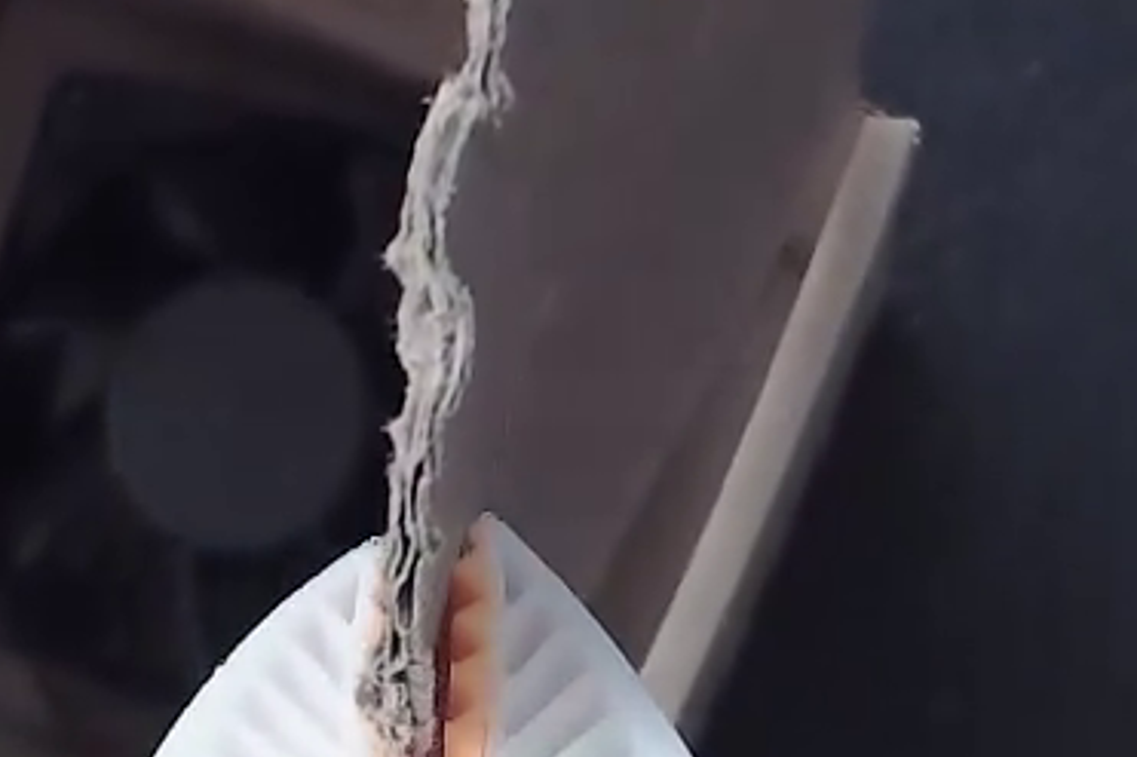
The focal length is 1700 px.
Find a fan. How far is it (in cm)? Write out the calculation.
Position in the image: (203, 409)
Edges: (112, 685), (255, 111)
Size in pixels = sqrt((255 - 112)^2 + (685 - 111)^2) = 592 px
Real size ≈ 10.0 cm
Depth = focal length * real size / size in pixels = 1700 * 10.0 / 592 = 28.7 cm
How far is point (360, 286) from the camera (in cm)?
27.5
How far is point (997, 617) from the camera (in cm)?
24.8
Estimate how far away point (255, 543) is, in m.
0.269
